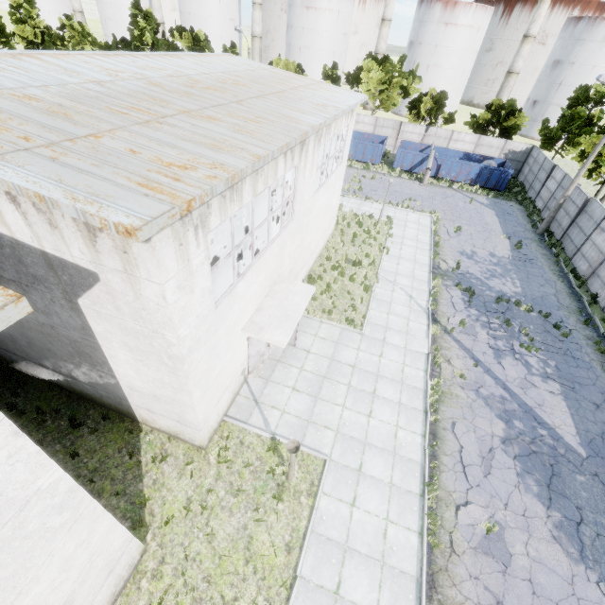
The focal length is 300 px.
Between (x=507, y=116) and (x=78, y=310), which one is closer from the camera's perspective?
(x=78, y=310)

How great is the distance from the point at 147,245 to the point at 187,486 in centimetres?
753

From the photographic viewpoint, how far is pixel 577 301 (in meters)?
18.1

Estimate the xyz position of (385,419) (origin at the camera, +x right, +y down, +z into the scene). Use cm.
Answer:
(303, 427, 1107)

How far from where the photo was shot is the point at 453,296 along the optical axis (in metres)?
17.2

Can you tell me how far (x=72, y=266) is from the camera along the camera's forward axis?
5793 mm

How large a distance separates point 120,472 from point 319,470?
234 inches

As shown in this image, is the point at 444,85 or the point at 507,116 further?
the point at 444,85

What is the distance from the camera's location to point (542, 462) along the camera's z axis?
10.4m

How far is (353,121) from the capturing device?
16.8 meters

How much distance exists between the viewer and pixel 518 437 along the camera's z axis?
1108 centimetres

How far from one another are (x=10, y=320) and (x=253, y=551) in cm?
827

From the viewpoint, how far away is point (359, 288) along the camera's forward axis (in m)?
16.8

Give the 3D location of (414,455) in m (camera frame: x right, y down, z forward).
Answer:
(3.78, 5.15, 10.20)

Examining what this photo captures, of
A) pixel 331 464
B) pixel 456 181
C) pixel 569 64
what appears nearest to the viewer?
pixel 331 464

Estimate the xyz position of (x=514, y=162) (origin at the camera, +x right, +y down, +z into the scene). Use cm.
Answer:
(2510, -1660, 3578)

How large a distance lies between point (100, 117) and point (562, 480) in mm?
16584

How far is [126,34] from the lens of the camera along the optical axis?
69.6 m

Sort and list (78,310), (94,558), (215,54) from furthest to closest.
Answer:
(215,54) > (78,310) > (94,558)

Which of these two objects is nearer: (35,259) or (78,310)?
(35,259)

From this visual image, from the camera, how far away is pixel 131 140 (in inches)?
227

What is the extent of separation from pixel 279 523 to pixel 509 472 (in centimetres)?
777

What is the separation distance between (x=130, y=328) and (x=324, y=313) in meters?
9.77
